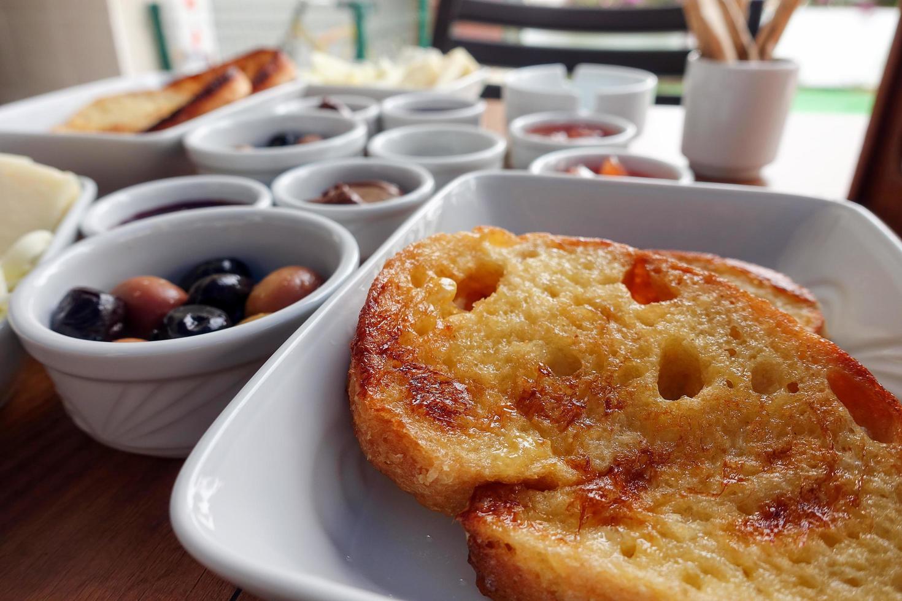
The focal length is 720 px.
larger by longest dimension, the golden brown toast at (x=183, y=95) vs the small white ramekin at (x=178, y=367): the golden brown toast
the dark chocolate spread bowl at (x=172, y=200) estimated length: 7.1 cm
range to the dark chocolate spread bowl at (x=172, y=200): 29.1 cm
